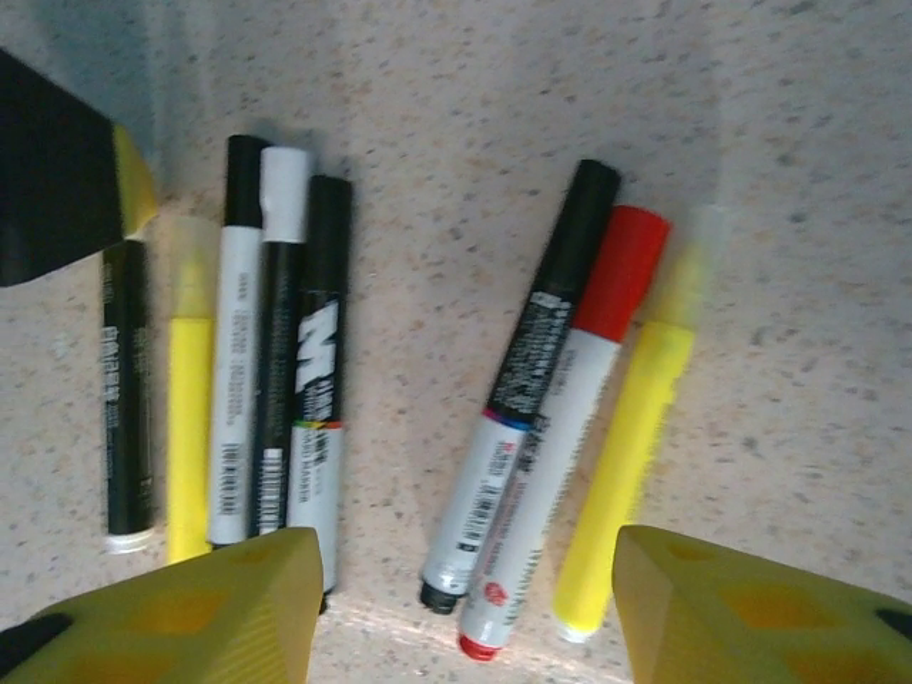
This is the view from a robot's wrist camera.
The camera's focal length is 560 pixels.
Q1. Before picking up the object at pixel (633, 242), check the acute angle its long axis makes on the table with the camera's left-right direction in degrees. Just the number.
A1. 70

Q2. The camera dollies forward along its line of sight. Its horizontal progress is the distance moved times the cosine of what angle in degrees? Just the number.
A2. 77

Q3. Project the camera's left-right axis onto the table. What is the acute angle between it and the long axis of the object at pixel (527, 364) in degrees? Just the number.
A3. 69

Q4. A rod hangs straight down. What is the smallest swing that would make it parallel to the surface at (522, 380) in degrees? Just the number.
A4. 88

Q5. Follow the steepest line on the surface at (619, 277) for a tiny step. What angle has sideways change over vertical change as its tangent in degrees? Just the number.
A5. 89

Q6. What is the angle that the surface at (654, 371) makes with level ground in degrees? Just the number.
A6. 11

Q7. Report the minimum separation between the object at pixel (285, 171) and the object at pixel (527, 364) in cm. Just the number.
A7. 7.5

